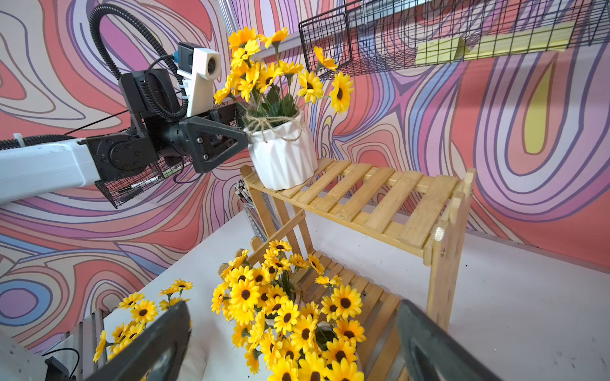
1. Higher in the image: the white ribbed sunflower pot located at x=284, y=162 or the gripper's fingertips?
the white ribbed sunflower pot located at x=284, y=162
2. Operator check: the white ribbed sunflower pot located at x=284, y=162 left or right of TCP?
left
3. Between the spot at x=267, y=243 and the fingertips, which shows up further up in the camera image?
the spot at x=267, y=243
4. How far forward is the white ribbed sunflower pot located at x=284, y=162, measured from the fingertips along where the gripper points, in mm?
approximately 202 millimeters
